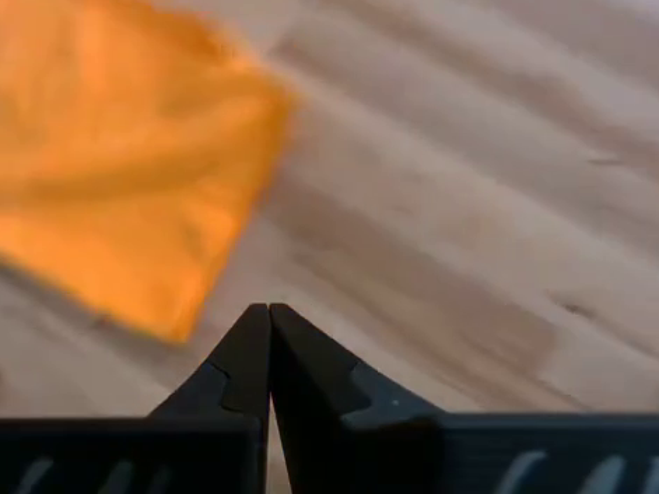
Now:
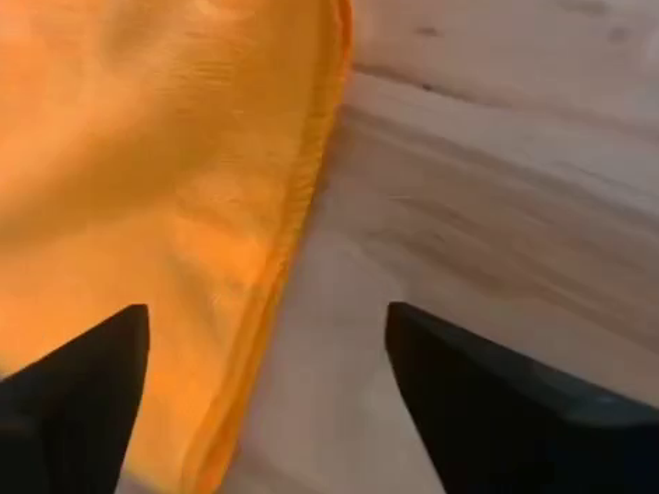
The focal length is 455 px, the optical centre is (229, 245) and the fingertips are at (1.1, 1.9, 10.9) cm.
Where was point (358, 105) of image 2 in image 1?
[286, 168]
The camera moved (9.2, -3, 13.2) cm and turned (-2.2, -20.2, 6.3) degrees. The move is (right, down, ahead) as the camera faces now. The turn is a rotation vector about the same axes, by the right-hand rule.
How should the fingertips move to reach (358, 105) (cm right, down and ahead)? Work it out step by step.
Match in image 1: (286, 168)
Lens distortion: small
With the camera's turn undone = (286, 168) rotated by (2.2, 20.2, -6.3) degrees = (454, 124)
Parallax in x = 454 - 358 = 96 px
Pixels from centre = 454 - 229 = 225 px
Depth = (focal length * move right - pixels from centre * move ahead) / parallax = (455 * 9.2 - 225 * 13.2) / 96 = (4186 - 2970) / 96 = 1216 / 96 = 12.7 cm
Right of the camera = (x - centre x) * depth / focal length = (358 - 229) * 12.7 / 455 = 3.6 cm
Down from the camera = (y - centre y) * depth / focal length = (105 - 245) * 12.7 / 455 = -3.9 cm
Offset = (right, down, depth) - fingertips = (3.6, -3.9, 12.7) - (1.1, 1.9, 10.9) = (2.5, -5.8, 1.8) cm
Would the fingertips close on that exact spot? no
